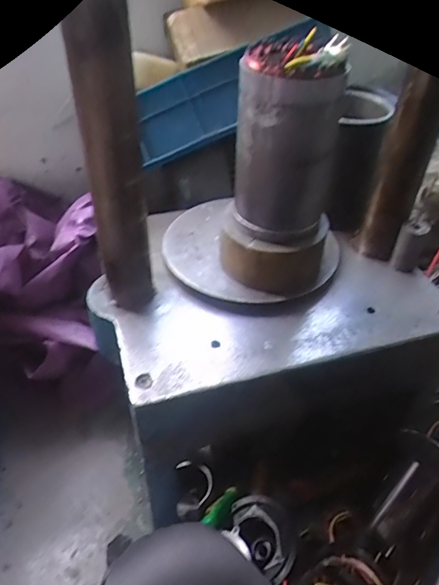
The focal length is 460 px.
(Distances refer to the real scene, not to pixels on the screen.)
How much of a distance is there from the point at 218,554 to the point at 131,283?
0.350m

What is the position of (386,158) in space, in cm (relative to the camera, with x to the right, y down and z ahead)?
(23.5, -18.8, 65.4)

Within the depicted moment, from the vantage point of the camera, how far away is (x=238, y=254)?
0.613 metres

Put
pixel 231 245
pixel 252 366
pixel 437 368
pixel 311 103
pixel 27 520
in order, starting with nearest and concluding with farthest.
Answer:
1. pixel 311 103
2. pixel 252 366
3. pixel 231 245
4. pixel 437 368
5. pixel 27 520

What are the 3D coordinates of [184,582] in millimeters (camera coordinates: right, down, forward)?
(-25, 206, 330)

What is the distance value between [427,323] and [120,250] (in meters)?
0.420

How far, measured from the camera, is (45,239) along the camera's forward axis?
3.245 ft

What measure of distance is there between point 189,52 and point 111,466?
773mm

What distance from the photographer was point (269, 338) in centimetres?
59.7

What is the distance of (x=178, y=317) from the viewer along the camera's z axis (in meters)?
0.629

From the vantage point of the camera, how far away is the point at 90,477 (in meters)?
0.892

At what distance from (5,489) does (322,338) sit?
26.77 inches

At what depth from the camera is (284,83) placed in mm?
470

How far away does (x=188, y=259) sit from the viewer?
67.9 centimetres

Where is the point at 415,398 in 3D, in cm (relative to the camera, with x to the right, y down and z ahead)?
(30.6, 16.7, 72.8)

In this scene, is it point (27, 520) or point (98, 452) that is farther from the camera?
point (98, 452)

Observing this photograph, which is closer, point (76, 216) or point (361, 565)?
point (361, 565)

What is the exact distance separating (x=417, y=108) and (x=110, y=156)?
1.232 ft

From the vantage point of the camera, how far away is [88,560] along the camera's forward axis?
31.16 inches

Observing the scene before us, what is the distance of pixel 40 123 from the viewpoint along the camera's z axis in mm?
1018

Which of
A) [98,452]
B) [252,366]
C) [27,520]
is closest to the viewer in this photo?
[252,366]

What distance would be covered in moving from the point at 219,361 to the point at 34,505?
538 millimetres

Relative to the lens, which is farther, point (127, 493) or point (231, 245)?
point (127, 493)
